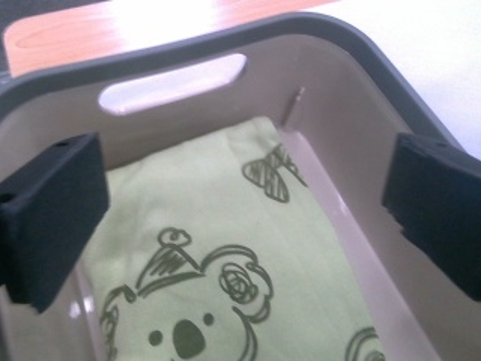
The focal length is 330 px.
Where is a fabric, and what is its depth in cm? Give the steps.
Location: (220, 276)
Opposite edges: (98, 312), (335, 233)
Span in the image = √((335 − 98)² + (312 − 233)²) = 250 px
True span ≈ 12.5 cm
Depth = focal length × true span / span in the image = 330 × 12.5 / 250 = 16.5 cm
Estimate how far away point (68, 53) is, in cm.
29.6
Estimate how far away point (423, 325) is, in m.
0.185
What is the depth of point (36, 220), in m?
0.066
